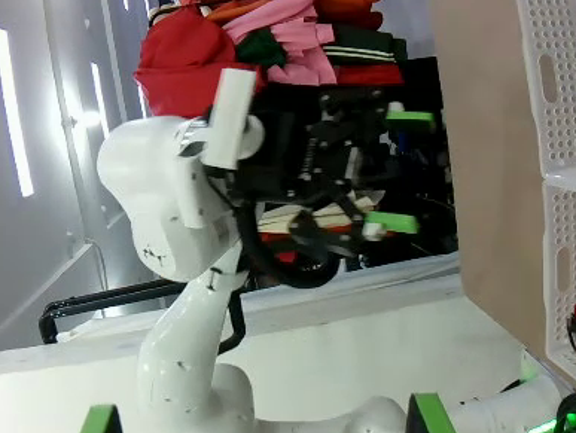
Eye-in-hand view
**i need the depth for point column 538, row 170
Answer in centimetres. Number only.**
67.7

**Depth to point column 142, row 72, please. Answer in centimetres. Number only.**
174.1

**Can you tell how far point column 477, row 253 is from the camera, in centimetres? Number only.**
92.5

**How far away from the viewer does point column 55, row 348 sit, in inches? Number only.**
79.4

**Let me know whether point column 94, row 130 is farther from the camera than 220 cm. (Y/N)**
Y

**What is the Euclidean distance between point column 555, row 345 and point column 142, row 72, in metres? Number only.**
1.558

